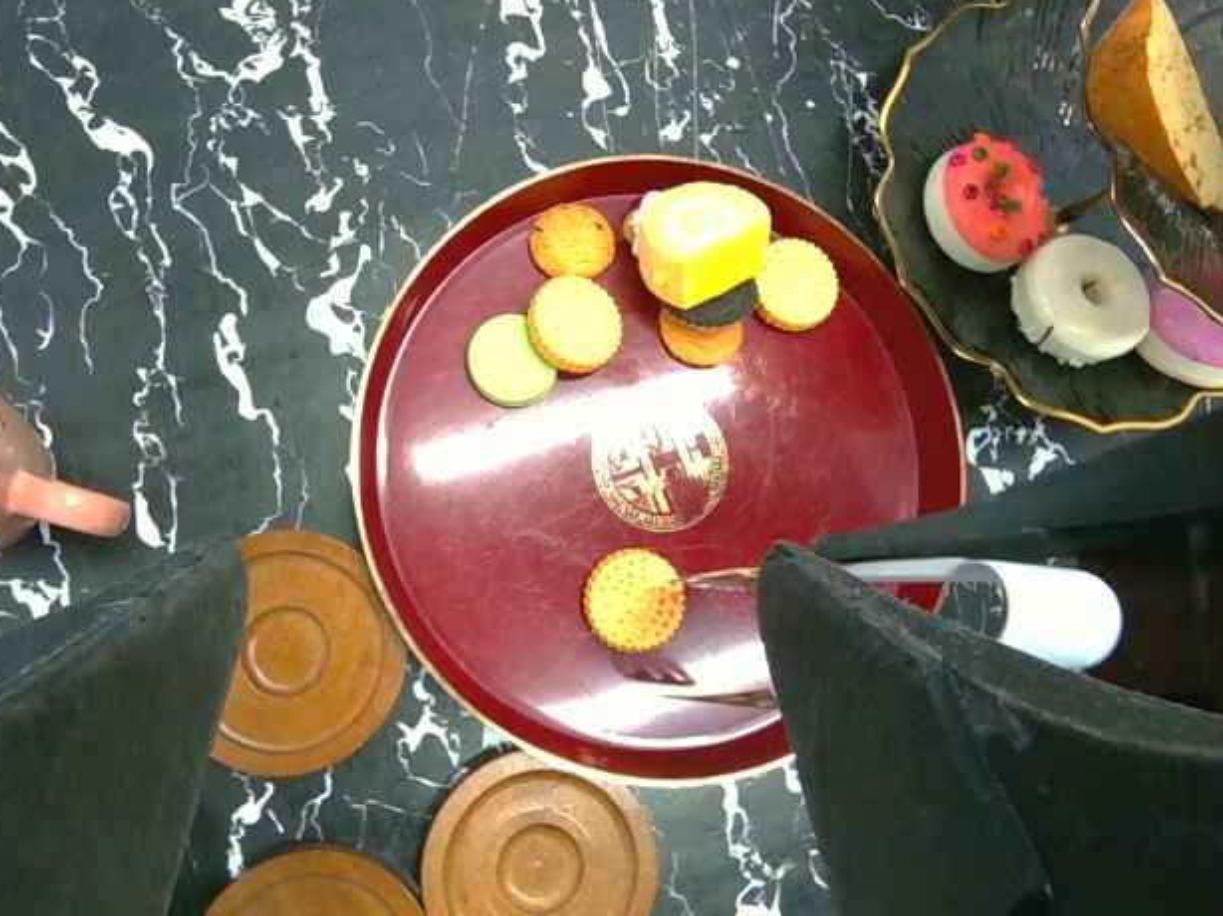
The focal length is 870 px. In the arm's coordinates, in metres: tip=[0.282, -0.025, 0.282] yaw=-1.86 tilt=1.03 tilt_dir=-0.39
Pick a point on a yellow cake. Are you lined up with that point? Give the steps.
Yellow cake: at (700, 220)
Where the gripper would land if it went straight down: (418, 564)
Offset right in the picture ≈ 0.127 m
Offset up in the picture ≈ 0.159 m
Picture right, in the arm's axes = (cos(yaw), sin(yaw)) = (cos(-1.86), sin(-1.86)) = (-0.285, -0.958)
Picture up, in the arm's axes = (-sin(yaw), cos(yaw)) = (0.958, -0.285)
Move = offset right * picture right + offset up * picture up = 0.127 * (-0.285, -0.958) + 0.159 * (0.958, -0.285) = (0.116, -0.167) m
Target = tip + move = (0.282, -0.025) + (0.116, -0.167) = (0.398, -0.192) m
Length of the move = sqrt(0.116^2 + (-0.167)^2) = 0.203 m
Lined up (within 0.02 m)? 0.203 >= 0.02, so no
